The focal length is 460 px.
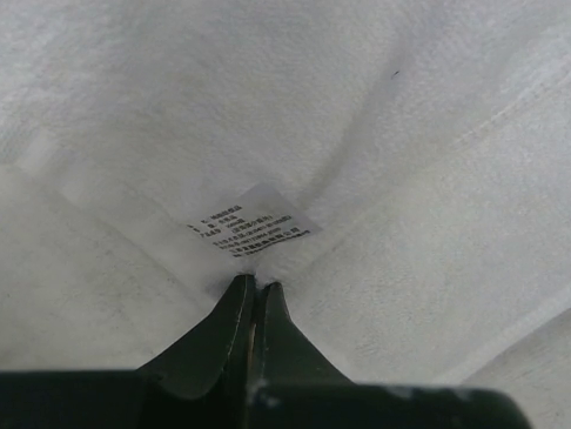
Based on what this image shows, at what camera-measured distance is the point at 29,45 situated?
0.115 meters

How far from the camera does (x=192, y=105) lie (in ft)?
0.411

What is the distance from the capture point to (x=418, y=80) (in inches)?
5.05

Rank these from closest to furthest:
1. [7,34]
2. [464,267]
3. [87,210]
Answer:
[7,34], [87,210], [464,267]

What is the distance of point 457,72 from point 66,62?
0.339ft

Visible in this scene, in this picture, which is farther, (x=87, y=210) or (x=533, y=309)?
(x=533, y=309)

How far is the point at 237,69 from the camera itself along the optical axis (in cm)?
12.3

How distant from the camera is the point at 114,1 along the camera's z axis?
0.113 m

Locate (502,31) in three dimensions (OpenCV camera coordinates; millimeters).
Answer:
(57, -48, 125)

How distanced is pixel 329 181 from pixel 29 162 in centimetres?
8.5

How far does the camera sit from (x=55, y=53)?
0.116 m

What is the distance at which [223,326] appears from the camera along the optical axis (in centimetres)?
10.0

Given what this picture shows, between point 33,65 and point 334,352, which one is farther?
point 334,352

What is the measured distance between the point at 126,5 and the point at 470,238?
12.2 centimetres

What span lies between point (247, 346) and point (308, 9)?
83 millimetres

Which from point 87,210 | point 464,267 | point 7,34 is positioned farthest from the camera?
point 464,267

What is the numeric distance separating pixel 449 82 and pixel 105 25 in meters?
0.091

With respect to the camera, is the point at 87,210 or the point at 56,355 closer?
the point at 87,210

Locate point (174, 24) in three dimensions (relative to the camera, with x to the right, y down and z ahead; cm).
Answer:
(-2.8, -4.7, 11.7)

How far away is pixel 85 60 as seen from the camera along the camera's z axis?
0.118 metres

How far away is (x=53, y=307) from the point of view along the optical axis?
0.149m

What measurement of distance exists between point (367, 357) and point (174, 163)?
101 mm

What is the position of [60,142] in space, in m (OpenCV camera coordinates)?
(-0.062, -0.020, 0.126)
